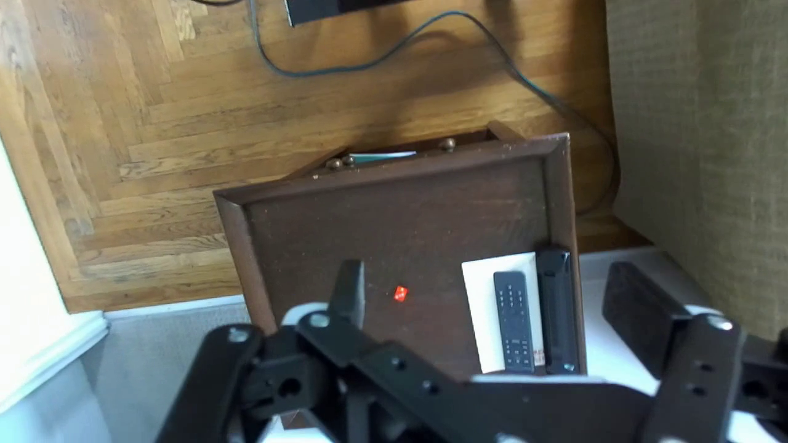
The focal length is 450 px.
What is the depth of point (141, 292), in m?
1.568
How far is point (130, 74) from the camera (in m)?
1.346
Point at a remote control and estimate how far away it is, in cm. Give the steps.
Position in the image: (510, 280)
Edge pixels: (499, 324), (530, 321)
Apparent span = √((530 - 499)² + (324 - 321)²) = 31 px
Actual span ≈ 4.4 cm
Distance = focal length · actual span / apparent span = 450 · 4.4 / 31 = 63.9 cm
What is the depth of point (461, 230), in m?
0.665
